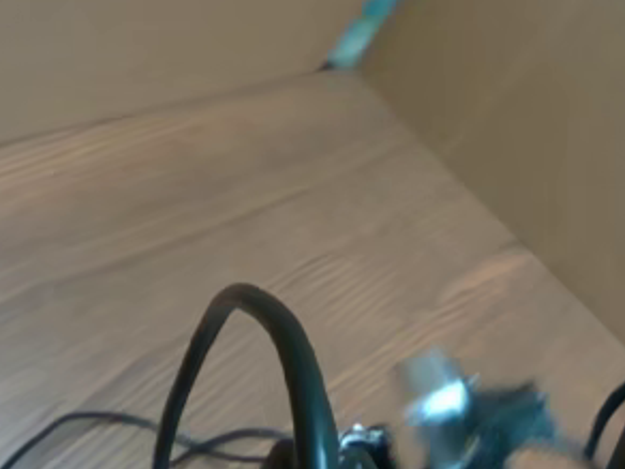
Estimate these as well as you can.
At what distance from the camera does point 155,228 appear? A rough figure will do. It's roughly 70 cm from the lens.
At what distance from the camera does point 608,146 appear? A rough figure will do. It's roughly 90 cm from the lens.
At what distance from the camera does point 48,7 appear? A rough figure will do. It's roughly 59 cm from the lens.
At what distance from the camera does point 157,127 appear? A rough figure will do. It's roughly 80 cm from the lens.
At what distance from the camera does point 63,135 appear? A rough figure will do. It's roughly 73 cm from the lens.
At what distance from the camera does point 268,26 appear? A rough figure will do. It's roughly 86 cm from the lens.
